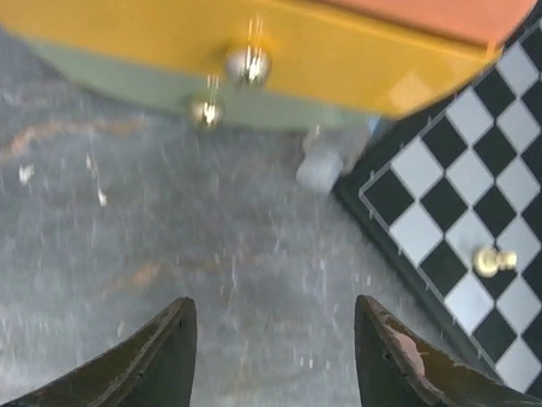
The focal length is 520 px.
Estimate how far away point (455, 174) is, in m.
0.41
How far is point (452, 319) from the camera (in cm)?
39.8
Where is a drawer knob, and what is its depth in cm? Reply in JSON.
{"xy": [248, 63], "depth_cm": 22.9}
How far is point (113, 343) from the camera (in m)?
0.33
